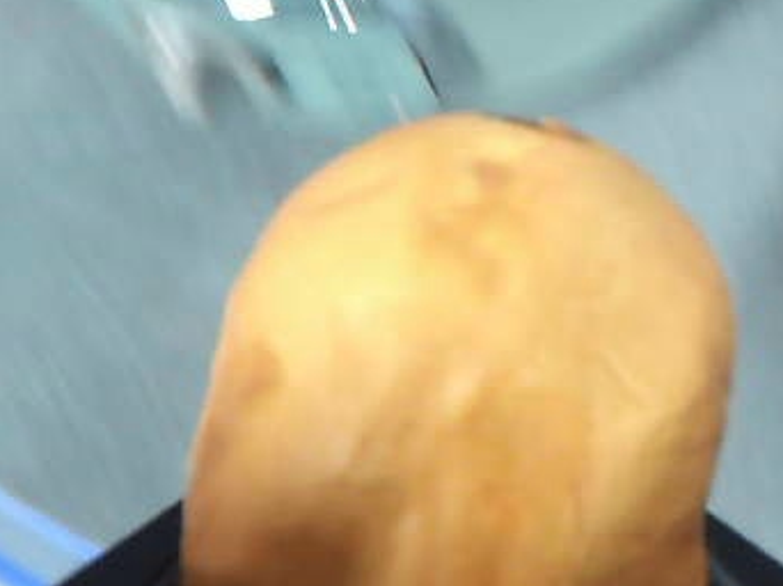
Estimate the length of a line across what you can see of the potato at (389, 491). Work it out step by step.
Real span ≈ 4.9 cm
Edges: (191, 469), (702, 528)
Span in the image = √((702 − 191)² + (528 − 469)²) = 514 px
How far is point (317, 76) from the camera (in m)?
0.262
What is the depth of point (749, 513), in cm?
31.1
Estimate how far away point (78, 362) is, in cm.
35.3
